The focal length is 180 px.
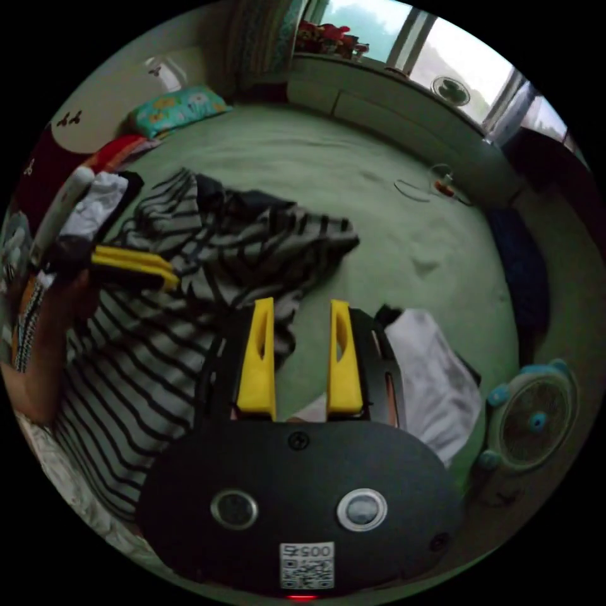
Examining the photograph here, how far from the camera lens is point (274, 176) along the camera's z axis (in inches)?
16.70

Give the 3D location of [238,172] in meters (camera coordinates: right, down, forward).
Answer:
(-0.198, -0.394, 0.410)

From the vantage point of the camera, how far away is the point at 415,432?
0.599 feet

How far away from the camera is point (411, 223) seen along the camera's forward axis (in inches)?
18.18

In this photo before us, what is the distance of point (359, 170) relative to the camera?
1.744 ft

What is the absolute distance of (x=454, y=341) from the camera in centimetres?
33.8

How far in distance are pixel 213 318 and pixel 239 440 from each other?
0.778 feet

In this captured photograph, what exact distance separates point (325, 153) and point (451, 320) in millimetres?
731

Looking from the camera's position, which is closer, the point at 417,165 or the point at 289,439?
the point at 289,439

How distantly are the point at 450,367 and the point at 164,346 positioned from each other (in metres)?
0.47

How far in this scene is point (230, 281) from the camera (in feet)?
0.77

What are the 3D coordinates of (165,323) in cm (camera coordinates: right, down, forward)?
(-23.2, 2.8, 23.6)

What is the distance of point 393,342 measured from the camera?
223mm

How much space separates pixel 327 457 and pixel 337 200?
0.52 meters

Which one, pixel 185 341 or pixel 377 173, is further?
pixel 377 173

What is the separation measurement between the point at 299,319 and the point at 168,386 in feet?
0.79

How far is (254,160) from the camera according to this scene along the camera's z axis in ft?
1.46

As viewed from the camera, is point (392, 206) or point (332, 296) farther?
point (392, 206)

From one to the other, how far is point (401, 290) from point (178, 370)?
450 millimetres

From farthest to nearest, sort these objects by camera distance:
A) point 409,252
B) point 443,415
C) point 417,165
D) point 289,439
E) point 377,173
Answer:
point 417,165 → point 377,173 → point 409,252 → point 443,415 → point 289,439

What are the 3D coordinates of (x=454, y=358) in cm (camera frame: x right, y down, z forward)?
(25.4, 8.9, 22.9)

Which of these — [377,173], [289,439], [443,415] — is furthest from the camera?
[377,173]

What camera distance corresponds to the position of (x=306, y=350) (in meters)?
0.28
